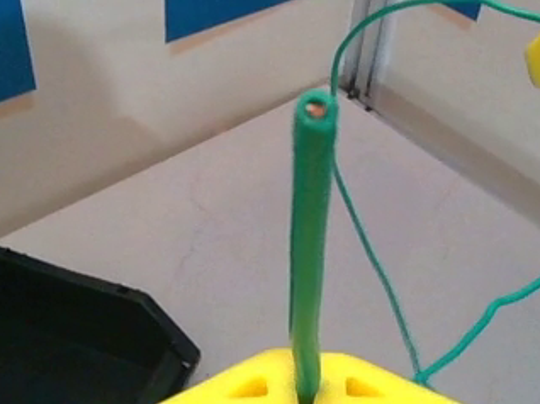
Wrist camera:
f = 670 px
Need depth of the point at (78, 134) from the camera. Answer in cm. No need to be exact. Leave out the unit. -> 60
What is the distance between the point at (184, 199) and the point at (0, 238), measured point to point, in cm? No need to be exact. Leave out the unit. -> 16
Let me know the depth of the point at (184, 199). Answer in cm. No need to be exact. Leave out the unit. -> 64
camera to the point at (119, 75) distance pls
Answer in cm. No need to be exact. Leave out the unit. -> 59
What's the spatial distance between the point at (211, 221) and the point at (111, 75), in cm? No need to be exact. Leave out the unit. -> 16
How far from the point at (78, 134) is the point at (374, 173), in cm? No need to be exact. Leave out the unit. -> 29
